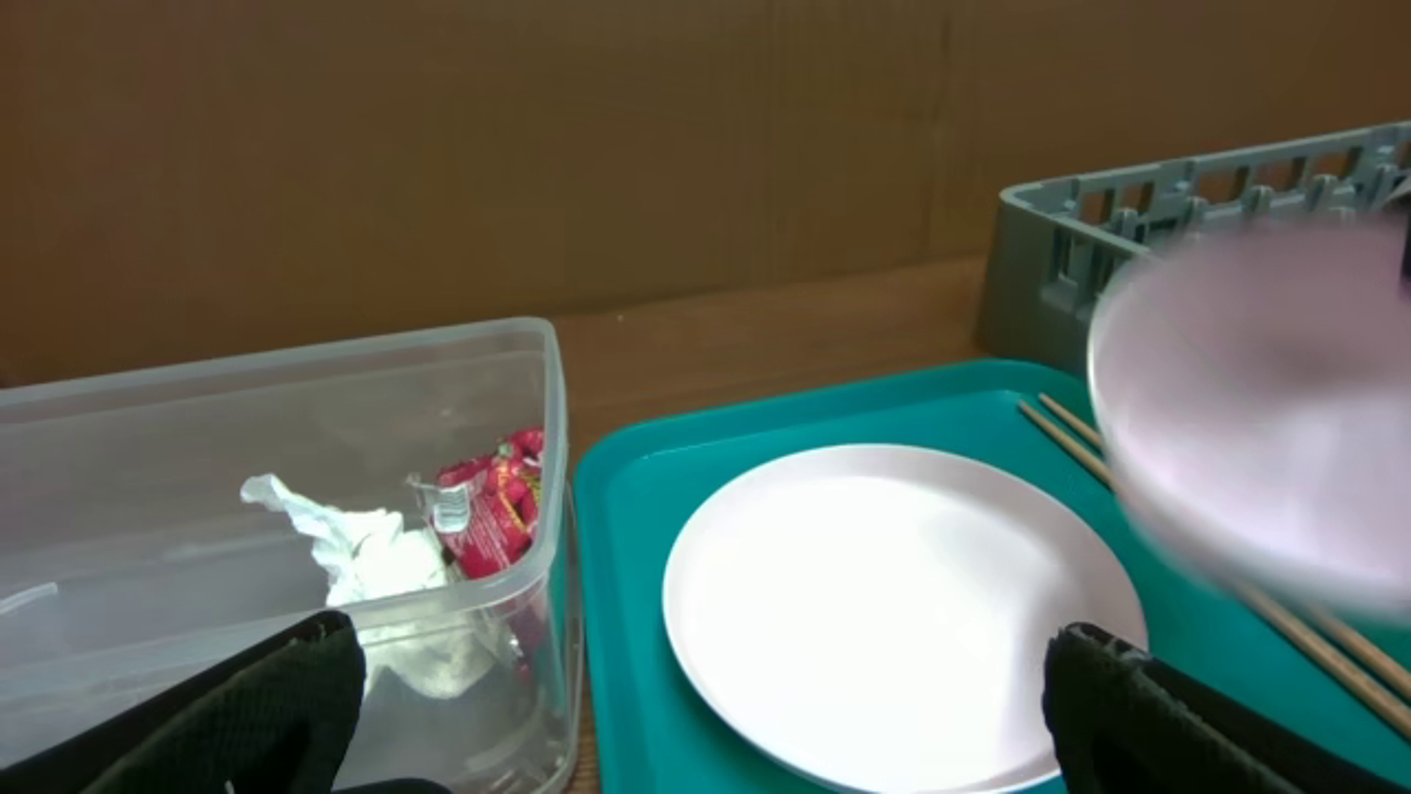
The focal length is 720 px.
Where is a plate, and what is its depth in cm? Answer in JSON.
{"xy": [885, 572], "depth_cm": 31.4}
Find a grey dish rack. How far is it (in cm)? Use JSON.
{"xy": [1149, 210], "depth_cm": 51.5}
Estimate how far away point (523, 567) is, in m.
0.196
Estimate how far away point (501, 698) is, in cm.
22.6
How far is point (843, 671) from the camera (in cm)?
27.3
